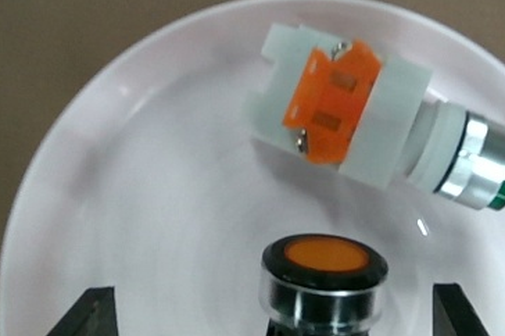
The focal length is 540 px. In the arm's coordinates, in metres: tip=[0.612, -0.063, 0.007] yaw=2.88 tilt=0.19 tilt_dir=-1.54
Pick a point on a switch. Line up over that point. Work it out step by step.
Switch: pixel (323, 285)
Going straight down, the gripper lands at: (274, 295)
Offset right in the image: about 0.016 m
Offset up in the image: about 0.013 m
Image right, in the arm's axes = (cos(yaw), sin(yaw)) = (cos(2.88), sin(2.88)) = (-0.966, 0.259)
Image up, in the arm's axes = (-sin(yaw), cos(yaw)) = (-0.259, -0.966)
Move = offset right * image right + offset up * image up = 0.016 * (-0.966, 0.259) + 0.013 * (-0.259, -0.966) = (-0.019, -0.008) m
Goal = tip + move = (0.612, -0.063) + (-0.019, -0.008) = (0.593, -0.071) m
Length of the move = sqrt((-0.019)^2 + (-0.008)^2) = 0.021 m
Lined up already (within 0.02 m)? 0.021 >= 0.02, so no
